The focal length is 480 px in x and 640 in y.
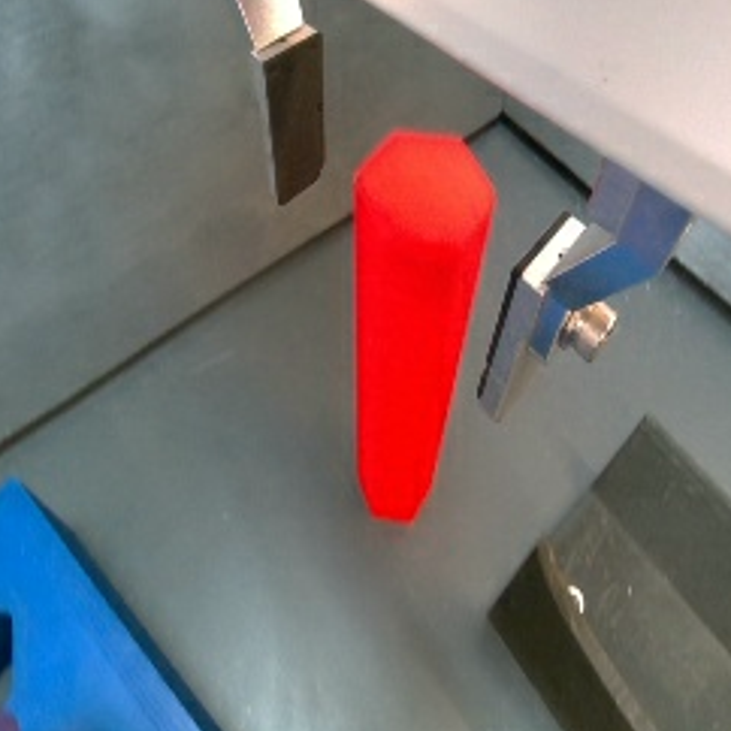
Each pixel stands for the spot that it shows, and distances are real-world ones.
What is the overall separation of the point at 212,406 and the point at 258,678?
0.384 feet

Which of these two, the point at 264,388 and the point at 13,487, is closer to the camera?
the point at 13,487

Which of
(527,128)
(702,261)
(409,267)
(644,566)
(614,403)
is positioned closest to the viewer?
(409,267)

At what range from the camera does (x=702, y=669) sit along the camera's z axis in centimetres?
21.5

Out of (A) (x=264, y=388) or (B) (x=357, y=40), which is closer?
(A) (x=264, y=388)

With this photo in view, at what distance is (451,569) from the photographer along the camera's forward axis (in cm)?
24.0

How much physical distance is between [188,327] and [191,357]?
0.061 feet

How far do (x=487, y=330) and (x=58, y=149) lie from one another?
0.26 meters

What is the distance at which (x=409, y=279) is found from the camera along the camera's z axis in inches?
5.27

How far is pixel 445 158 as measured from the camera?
0.460ft

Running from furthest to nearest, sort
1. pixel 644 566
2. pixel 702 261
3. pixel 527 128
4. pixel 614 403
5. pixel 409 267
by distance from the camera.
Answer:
pixel 527 128
pixel 702 261
pixel 614 403
pixel 644 566
pixel 409 267

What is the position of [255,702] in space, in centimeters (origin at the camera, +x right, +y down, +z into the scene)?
(-5.0, 11.5, 21.3)

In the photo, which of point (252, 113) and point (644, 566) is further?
point (252, 113)

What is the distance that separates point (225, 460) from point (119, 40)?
0.19m

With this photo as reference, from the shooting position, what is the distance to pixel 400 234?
127 mm

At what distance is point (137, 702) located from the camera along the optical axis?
6.57 inches

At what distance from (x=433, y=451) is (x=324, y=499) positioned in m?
0.07

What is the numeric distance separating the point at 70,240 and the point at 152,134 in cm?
6.6

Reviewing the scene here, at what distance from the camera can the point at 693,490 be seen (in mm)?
225

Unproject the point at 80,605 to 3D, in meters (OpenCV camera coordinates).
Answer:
(-0.112, 0.070, 0.181)

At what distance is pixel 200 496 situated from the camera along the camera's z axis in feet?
0.83

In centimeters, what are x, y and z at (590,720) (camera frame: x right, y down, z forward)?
(8.8, 10.4, 18.4)

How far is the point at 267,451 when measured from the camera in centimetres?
26.7
